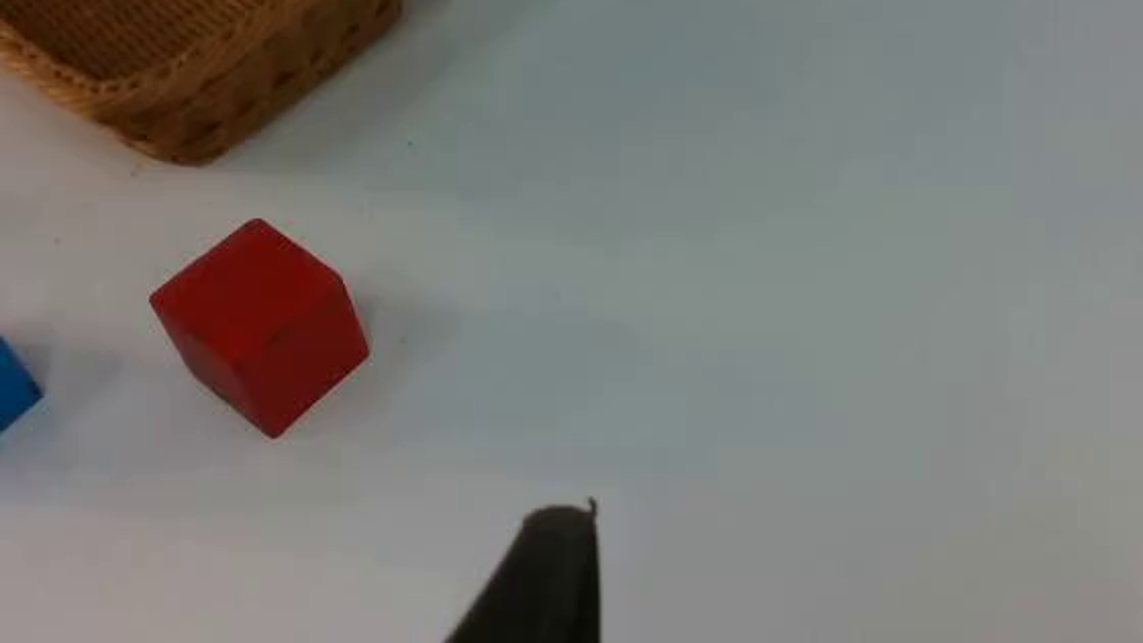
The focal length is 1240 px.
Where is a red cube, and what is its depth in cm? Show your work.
Position in the image: (260, 319)
Edges: (205, 256), (326, 392)
Apparent size = √((326 - 205)² + (392 - 256)²) = 182 px
Physical size ≈ 6.6 cm
Distance from the camera = focal length · physical size / apparent size = 1240 · 6.6 / 182 = 45.0 cm
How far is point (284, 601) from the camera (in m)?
0.417
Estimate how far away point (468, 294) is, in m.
0.497
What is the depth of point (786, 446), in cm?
44.4
